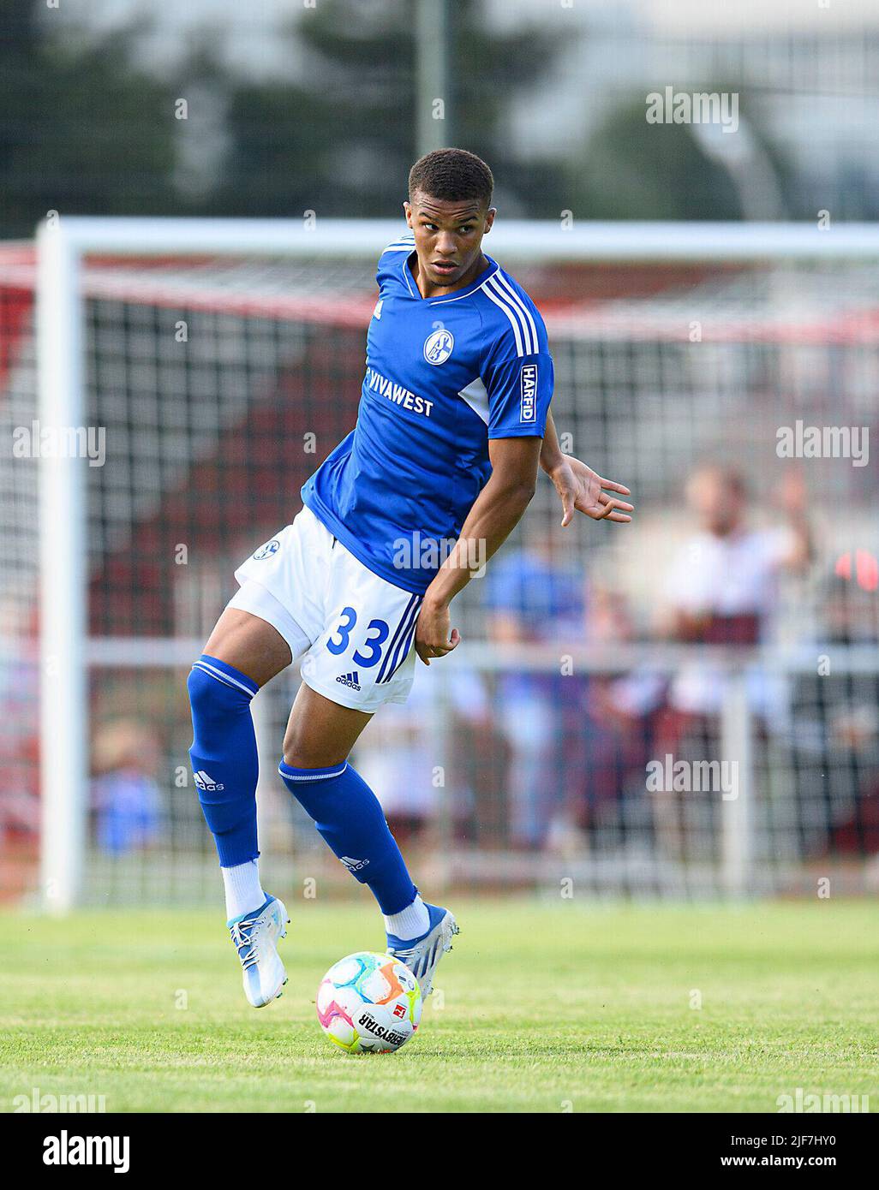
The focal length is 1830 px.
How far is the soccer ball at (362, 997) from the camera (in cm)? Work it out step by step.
Edges: (315, 1002), (422, 1002)
Real size ≈ 28.6 cm
Apparent size = 422 − 315 = 107 px
Distance from the camera = focal length × real size ÷ apparent size = 1830 × 28.6 ÷ 107 = 489.1 cm
